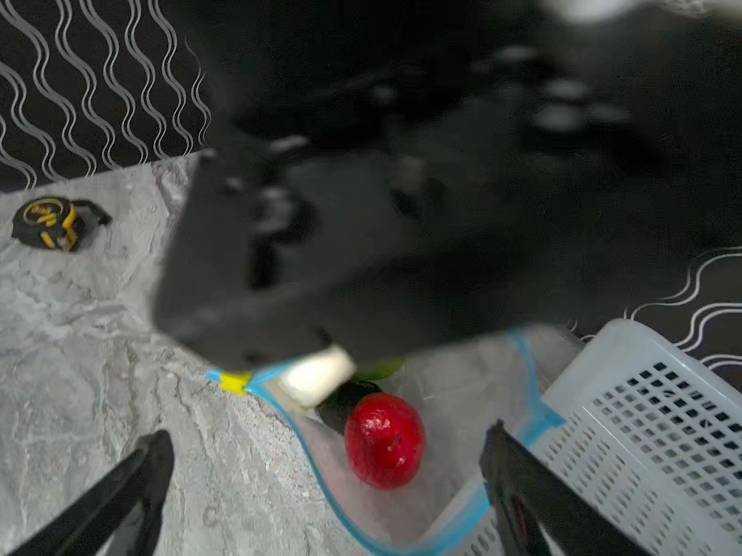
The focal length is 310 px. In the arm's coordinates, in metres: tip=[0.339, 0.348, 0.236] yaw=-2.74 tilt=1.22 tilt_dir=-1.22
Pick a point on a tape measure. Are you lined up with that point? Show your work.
Tape measure: pixel (48, 224)
Where the gripper would land if lowered straight down: (284, 530)
Error right in the image ≈ -0.298 m
Error up in the image ≈ 0.257 m
Image right, in the arm's axes = (cos(yaw), sin(yaw)) = (cos(-2.74), sin(-2.74)) = (-0.920, -0.391)
Image up, in the arm's axes = (-sin(yaw), cos(yaw)) = (0.391, -0.920)
Move = error right × image right + error up × image up = -0.298 × (-0.920, -0.391) + 0.257 × (0.391, -0.920) = (0.375, -0.120) m
New position = tip + move = (0.339, 0.348) + (0.375, -0.120) = (0.714, 0.228) m
Length of the move = √(0.375² + (-0.120)²) = 0.394 m
Lined up (within 0.02 m)? 0.394 ≥ 0.02, so no
